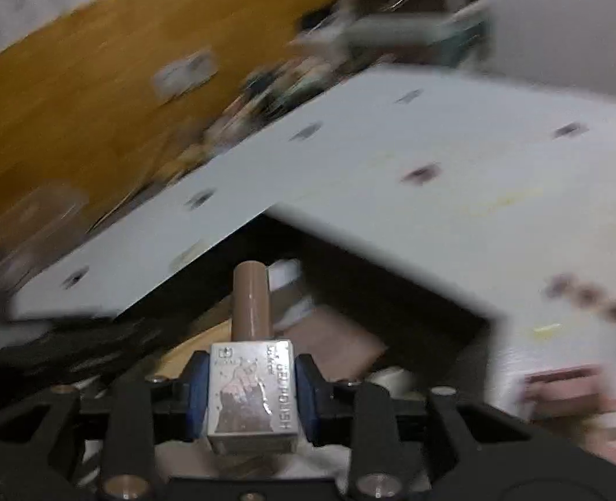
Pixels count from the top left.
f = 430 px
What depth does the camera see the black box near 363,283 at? 263 mm
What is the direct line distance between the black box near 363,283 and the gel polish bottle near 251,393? 155 mm
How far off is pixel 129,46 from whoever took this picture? 966 mm
